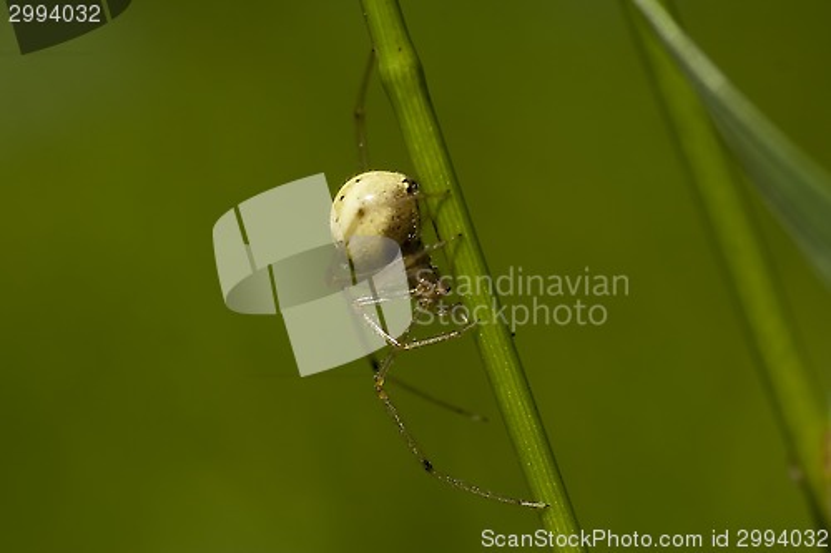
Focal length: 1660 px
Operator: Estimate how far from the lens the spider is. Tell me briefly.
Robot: I'd estimate 2.5 inches.
